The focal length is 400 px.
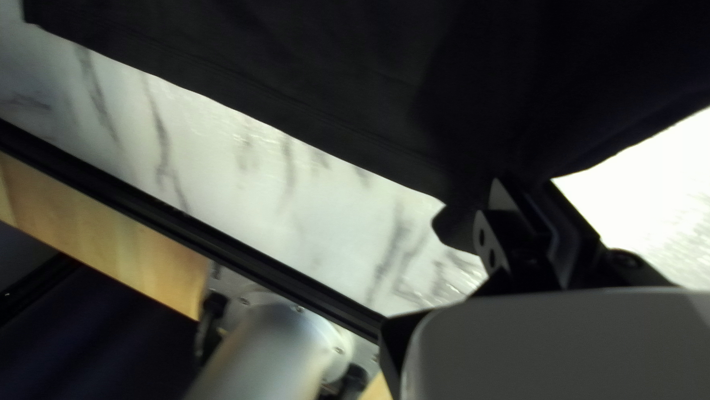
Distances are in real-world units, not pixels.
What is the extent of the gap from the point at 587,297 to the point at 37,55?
378mm

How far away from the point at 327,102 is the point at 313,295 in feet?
0.602

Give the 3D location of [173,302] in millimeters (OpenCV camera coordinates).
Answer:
(-201, 102, 439)

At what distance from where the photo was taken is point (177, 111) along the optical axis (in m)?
0.284

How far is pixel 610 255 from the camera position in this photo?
11.2cm

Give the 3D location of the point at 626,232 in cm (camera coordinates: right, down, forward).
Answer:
(15.6, 1.3, 23.1)

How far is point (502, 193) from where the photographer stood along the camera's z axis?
137 mm

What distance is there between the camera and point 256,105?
257 millimetres

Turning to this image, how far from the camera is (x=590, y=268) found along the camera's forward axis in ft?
0.377

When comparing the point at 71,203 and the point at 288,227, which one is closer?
the point at 288,227

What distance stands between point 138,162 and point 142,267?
14.8cm

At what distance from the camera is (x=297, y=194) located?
292mm

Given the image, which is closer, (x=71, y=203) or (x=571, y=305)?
(x=571, y=305)

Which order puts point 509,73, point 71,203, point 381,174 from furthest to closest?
point 71,203, point 381,174, point 509,73

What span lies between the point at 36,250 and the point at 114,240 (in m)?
0.320

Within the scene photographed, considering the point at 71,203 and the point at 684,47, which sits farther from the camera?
the point at 71,203

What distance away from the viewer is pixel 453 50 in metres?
0.197

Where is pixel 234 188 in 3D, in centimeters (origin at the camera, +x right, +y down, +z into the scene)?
(-9.4, -1.7, 30.8)

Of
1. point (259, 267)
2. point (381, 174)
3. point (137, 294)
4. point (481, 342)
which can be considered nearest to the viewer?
point (481, 342)

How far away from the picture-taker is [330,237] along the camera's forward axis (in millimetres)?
305

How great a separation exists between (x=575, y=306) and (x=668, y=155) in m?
0.180

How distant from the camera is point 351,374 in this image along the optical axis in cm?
38.7

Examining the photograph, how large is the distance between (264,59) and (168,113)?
3.78 inches
